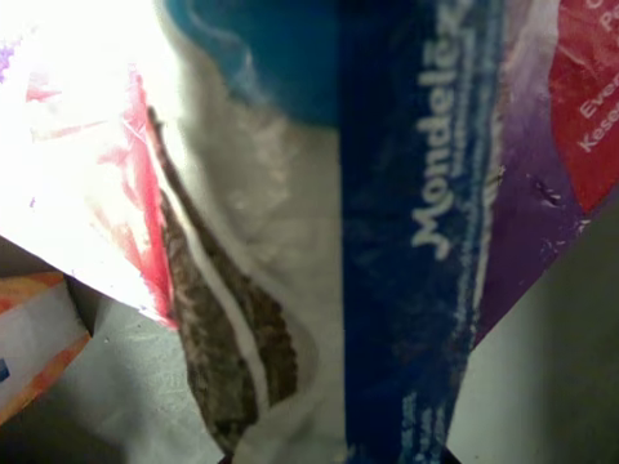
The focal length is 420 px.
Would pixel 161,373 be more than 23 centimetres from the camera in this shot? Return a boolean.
False
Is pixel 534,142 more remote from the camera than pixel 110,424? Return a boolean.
False
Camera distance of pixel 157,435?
About 15.0 centimetres.
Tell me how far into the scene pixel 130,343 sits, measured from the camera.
About 14.2 centimetres.
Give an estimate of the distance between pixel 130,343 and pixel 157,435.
About 3.6 centimetres.
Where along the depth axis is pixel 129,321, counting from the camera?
About 14.0 centimetres.
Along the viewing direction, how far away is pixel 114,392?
About 14.6 centimetres.
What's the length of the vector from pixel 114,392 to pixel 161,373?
About 1.8 centimetres.
